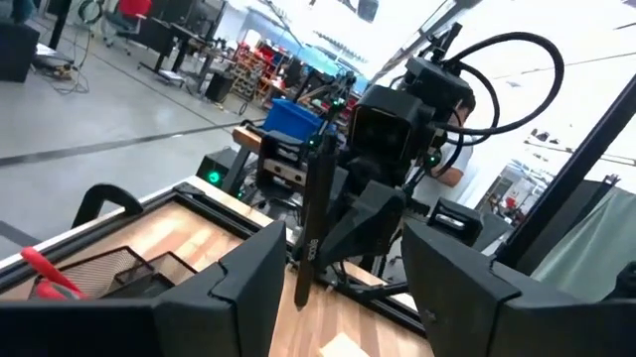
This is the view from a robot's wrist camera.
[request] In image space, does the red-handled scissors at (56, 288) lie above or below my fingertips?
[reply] Below.
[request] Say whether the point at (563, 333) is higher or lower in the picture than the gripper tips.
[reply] Lower.
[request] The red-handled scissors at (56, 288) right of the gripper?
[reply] No.
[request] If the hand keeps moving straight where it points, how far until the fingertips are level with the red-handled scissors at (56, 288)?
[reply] 0.127 metres.
